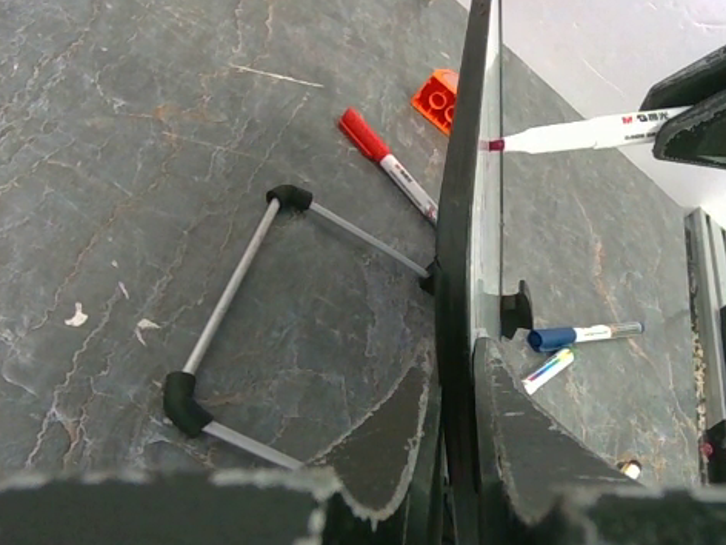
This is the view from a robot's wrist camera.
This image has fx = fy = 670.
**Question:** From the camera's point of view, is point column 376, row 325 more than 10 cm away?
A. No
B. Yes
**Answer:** B

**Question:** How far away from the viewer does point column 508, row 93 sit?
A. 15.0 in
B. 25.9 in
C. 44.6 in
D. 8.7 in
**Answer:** B

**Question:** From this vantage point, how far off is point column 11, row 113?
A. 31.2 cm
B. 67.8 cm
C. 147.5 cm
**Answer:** A

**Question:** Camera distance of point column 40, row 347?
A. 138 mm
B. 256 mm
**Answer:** B

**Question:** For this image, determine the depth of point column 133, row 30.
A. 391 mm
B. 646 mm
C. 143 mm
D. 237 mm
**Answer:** A

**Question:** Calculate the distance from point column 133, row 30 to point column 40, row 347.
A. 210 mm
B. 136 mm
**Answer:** A

